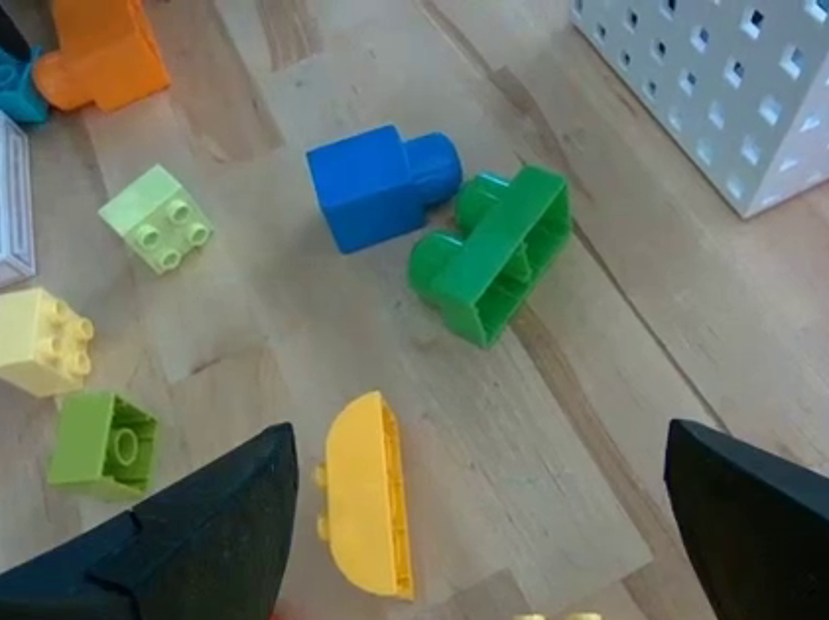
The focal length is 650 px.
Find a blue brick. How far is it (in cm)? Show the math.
Position in the image: (377, 186)
Edges: (320, 204), (460, 158)
Span in pixels = sqrt((460 - 320)**2 + (204 - 158)**2) = 147 px
Real span ~ 5.9 cm
Distance = focal length * real span / span in pixels = 650 * 5.9 / 147 = 26.1 cm
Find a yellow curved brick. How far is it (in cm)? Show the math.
Position in the image: (367, 498)
Edges: (352, 402), (369, 592)
Span in pixels = sqrt((369 - 352)**2 + (592 - 402)**2) = 191 px
Real span ~ 5.9 cm
Distance = focal length * real span / span in pixels = 650 * 5.9 / 191 = 20.1 cm
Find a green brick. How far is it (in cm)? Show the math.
Position in the image: (495, 250)
Edges: (440, 313), (546, 169)
Span in pixels = sqrt((546 - 440)**2 + (313 - 169)**2) = 179 px
Real span ~ 6.7 cm
Distance = focal length * real span / span in pixels = 650 * 6.7 / 179 = 24.3 cm
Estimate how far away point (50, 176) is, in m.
0.316
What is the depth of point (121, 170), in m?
0.312
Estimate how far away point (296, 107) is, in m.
0.314
